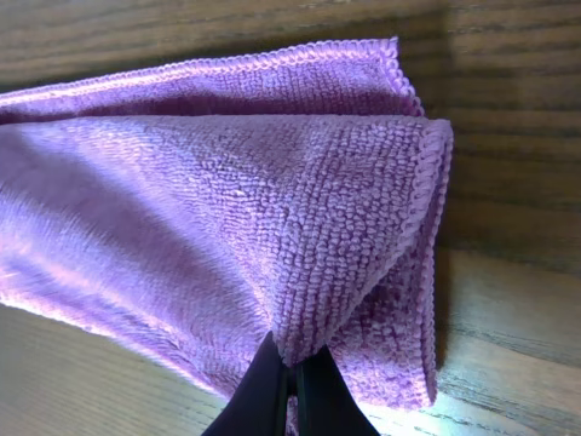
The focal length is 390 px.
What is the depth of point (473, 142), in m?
0.103
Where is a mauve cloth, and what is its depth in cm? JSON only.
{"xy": [187, 205], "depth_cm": 12.5}
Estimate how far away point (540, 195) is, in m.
0.098
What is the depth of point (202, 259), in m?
0.132
